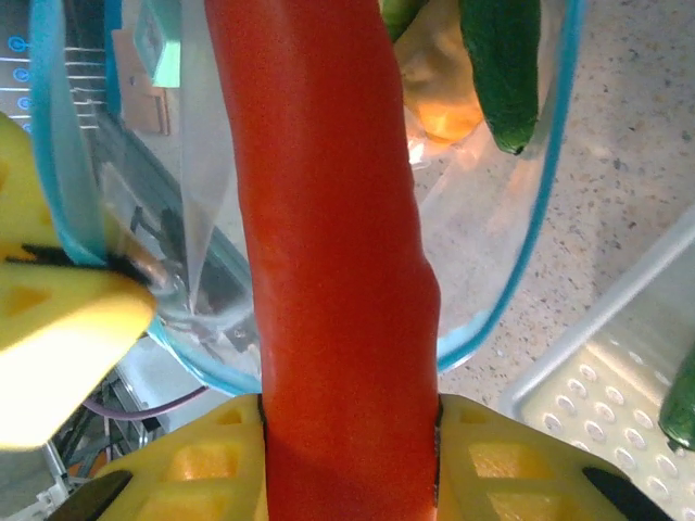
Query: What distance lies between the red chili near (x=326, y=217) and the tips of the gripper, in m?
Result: 0.051 m.
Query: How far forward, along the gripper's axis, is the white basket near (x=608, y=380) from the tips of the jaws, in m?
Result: 0.106 m.
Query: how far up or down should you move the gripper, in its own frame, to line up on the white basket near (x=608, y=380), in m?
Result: Down 0.082 m.
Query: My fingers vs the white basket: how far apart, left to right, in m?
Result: Right 0.136 m.
